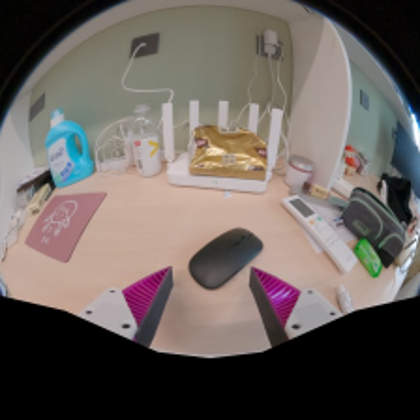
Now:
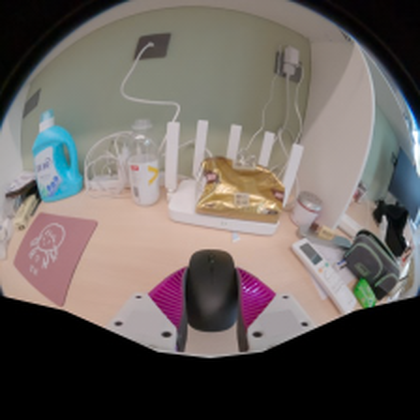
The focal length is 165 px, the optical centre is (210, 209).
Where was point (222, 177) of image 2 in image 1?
[210, 142]
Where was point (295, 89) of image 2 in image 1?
[276, 65]
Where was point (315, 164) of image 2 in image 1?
[305, 130]
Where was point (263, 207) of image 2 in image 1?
[249, 164]
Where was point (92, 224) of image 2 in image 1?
[102, 194]
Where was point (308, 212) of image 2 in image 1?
[300, 173]
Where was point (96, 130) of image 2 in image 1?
[103, 120]
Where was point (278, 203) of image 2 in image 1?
[263, 160]
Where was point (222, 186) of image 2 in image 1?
[211, 149]
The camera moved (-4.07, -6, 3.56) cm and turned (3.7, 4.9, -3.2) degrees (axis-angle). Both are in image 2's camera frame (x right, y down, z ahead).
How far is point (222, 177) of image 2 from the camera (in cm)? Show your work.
Same point in image 1: (210, 142)
Lens distortion: too large to triangulate
Depth by eye ≈ 29.0 cm
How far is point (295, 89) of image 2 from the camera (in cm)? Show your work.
Same point in image 1: (276, 65)
Lens distortion: too large to triangulate
Depth by eye ≈ 32.8 cm
